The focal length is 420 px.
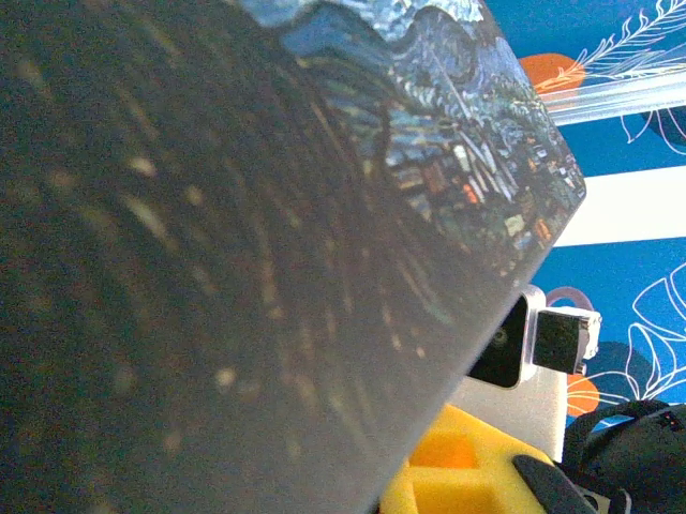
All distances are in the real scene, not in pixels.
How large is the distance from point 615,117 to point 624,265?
0.245 meters

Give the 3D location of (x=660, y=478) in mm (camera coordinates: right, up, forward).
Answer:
(142, -99, 187)

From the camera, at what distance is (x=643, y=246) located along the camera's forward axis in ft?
2.077

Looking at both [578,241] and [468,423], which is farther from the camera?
[578,241]

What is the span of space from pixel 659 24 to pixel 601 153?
7.49 inches

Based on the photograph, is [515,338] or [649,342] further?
[649,342]

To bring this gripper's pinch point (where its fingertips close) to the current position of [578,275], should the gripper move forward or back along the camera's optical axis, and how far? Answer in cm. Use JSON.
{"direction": "forward", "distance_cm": 55.9}

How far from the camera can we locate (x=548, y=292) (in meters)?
0.660

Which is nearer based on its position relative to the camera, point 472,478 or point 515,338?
point 472,478

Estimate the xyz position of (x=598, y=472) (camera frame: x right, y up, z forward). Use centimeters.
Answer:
(12.3, -10.4, 20.1)

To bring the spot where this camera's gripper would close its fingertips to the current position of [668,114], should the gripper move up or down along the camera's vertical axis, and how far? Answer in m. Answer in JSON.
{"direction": "up", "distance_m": 0.260}

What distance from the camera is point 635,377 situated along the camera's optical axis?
23.66 inches

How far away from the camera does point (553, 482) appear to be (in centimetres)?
5.7

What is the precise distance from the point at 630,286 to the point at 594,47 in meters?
0.350

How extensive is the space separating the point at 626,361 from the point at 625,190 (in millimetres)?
264

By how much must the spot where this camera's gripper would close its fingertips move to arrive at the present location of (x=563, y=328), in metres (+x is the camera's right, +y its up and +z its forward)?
(0.084, 0.007, 0.069)

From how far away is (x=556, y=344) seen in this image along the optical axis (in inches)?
6.42

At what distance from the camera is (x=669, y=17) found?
535 mm

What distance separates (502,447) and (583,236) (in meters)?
0.696

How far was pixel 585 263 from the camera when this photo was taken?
2.141ft

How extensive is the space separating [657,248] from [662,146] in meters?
0.166

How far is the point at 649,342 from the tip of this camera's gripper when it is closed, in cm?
68.1

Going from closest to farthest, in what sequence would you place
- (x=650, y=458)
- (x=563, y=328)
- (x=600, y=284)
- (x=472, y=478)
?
(x=472, y=478) < (x=563, y=328) < (x=650, y=458) < (x=600, y=284)

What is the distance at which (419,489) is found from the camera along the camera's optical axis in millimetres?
58

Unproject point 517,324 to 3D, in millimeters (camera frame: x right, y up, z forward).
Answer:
(68, -27, 165)

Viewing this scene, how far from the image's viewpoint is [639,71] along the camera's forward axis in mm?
632

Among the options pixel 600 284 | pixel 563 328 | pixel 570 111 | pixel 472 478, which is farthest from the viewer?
pixel 570 111
